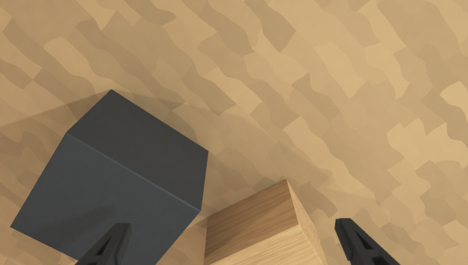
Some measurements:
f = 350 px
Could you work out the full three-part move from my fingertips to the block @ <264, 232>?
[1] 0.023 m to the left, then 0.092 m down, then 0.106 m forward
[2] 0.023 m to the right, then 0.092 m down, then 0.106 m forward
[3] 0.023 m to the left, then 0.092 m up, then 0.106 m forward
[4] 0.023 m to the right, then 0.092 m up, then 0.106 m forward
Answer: [2] 0.023 m to the right, then 0.092 m down, then 0.106 m forward
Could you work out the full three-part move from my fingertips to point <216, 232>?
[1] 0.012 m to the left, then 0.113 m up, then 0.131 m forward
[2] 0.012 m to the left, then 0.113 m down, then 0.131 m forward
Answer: [2] 0.012 m to the left, then 0.113 m down, then 0.131 m forward
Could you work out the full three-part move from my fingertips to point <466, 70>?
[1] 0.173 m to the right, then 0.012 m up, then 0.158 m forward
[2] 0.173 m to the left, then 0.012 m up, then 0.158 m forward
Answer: [1] 0.173 m to the right, then 0.012 m up, then 0.158 m forward
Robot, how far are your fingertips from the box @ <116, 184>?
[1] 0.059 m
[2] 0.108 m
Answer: [2] 0.108 m
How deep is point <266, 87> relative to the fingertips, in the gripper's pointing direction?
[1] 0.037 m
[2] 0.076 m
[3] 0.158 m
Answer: [3] 0.158 m
